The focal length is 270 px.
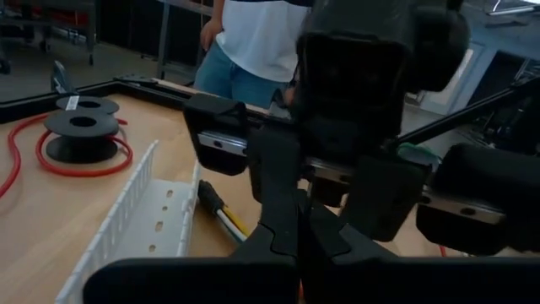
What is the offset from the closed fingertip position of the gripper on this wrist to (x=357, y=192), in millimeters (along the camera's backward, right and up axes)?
(-24, 32, 1)

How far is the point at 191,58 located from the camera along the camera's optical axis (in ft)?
10.96

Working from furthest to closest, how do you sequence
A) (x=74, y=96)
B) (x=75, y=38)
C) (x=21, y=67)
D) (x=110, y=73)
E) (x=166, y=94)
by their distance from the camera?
(x=75, y=38), (x=110, y=73), (x=21, y=67), (x=166, y=94), (x=74, y=96)

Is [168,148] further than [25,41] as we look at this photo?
No

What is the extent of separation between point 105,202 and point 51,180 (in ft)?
0.19

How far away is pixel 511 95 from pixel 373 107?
0.45 meters

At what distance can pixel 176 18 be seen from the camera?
3.14 m

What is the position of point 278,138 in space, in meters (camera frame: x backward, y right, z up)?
(-0.148, 0.003, 0.008)

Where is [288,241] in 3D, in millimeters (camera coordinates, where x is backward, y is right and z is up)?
(-66, 4, -21)

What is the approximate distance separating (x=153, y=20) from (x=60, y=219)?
4457mm

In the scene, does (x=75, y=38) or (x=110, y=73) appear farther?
(x=75, y=38)

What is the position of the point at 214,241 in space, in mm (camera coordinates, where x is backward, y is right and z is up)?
(-235, -49, -75)

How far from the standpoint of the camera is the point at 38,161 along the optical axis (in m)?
0.27

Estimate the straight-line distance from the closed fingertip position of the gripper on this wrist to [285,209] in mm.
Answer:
24

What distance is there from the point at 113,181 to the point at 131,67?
3813mm

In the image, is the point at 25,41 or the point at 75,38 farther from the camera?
the point at 75,38

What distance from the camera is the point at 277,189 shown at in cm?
13.9

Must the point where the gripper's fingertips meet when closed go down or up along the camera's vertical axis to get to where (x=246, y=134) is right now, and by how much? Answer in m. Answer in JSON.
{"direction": "up", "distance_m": 0.032}

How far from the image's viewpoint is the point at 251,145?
0.15 m

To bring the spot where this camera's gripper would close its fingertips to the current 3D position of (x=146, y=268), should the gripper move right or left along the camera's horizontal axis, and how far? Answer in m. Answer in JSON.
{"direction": "left", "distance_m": 0.026}

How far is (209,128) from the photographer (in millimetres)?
178

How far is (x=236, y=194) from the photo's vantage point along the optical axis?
1.011 feet

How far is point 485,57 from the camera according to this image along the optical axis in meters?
4.36

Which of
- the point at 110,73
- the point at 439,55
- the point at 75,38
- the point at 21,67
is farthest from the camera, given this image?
the point at 75,38

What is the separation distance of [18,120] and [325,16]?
1.278 ft

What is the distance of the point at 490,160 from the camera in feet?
0.44

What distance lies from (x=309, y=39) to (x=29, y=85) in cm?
296.4
